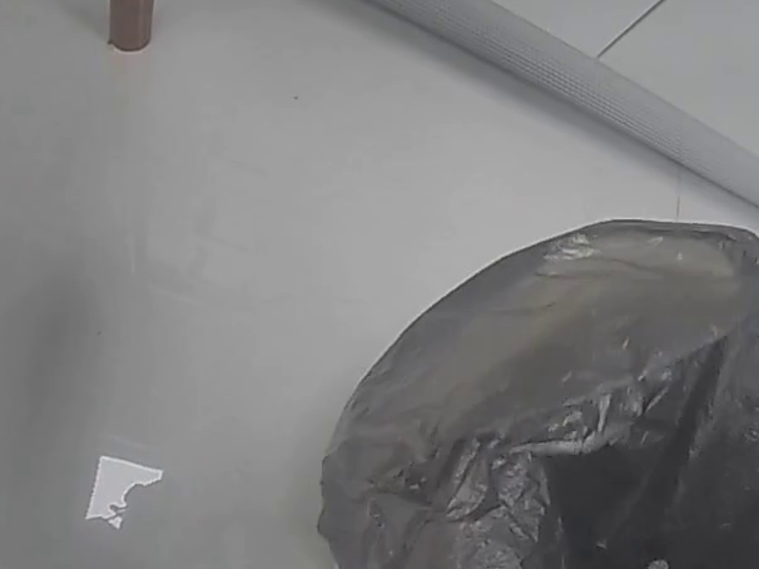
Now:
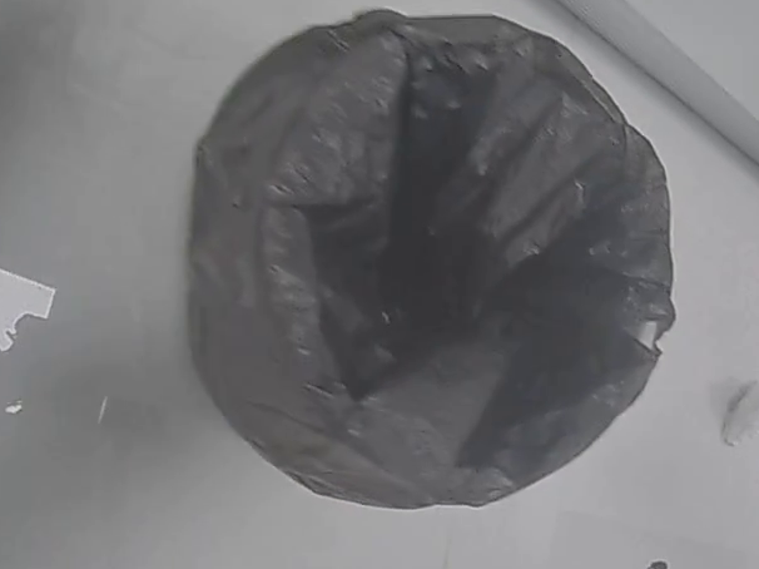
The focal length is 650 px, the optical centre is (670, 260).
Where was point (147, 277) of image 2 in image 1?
[264, 564]
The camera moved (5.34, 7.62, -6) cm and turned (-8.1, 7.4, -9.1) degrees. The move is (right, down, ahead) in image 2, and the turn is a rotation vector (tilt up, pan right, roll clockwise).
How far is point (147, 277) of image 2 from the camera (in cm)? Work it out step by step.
Same point in image 1: (264, 564)
Lens distortion: too large to triangulate
Depth by eye ≈ 35.4 cm
